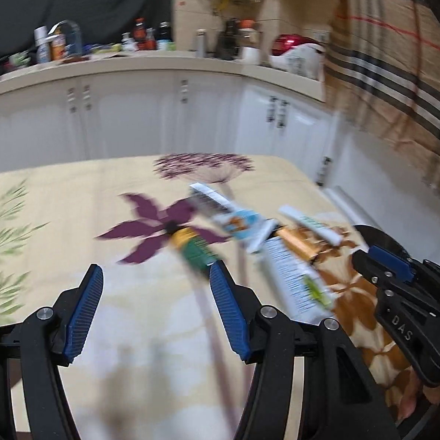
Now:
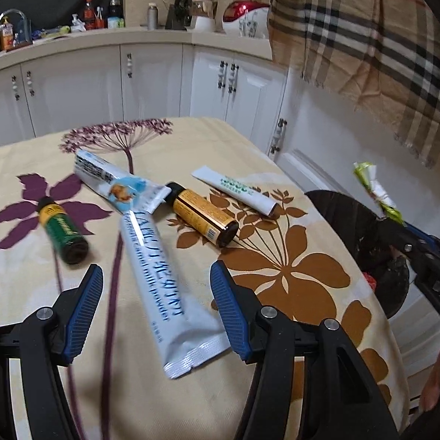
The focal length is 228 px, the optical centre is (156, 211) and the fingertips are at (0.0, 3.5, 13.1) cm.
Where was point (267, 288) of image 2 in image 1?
[337, 298]
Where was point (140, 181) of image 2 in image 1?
[253, 215]
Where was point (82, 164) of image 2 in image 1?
[200, 194]
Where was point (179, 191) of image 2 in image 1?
[278, 225]
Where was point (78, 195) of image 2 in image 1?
[194, 220]
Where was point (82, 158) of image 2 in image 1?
[199, 189]
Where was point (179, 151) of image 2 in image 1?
[266, 189]
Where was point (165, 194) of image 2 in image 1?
[269, 226]
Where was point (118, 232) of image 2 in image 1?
[240, 256]
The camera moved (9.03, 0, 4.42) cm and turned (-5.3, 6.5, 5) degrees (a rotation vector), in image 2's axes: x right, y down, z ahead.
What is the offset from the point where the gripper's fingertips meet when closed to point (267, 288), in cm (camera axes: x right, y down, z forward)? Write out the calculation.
Same point in image 1: (337, 298)
Lens distortion: too large to triangulate
Depth ≈ 14.3 cm
Right of the camera ≈ 8.0 cm
Down from the camera ≈ 5.5 cm
From the fingertips = (right, down, depth) − fingertips = (8.0, 5.5, 14.3) − (0.0, 3.5, 13.1) = (8.0, 2.0, 1.2) cm
If I closed now, would that point be between the fingertips? no
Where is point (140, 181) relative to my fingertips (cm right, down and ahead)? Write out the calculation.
Same point in image 1: (253, 215)
Lens distortion: too large to triangulate
Depth ≈ 19.2 cm
Right of the camera = (x − centre x) × depth / focal length = (140 − 156) × 19.2 / 228 = -1.3 cm
Down from the camera = (y − centre y) × depth / focal length = (181 − 211) × 19.2 / 228 = -2.5 cm
From the fingertips = (right, down, depth) − fingertips = (-1.3, -2.5, 19.2) − (0.0, 3.5, 13.1) = (-1.3, -6.0, 6.1) cm
If I closed now, would that point be between the fingertips? no
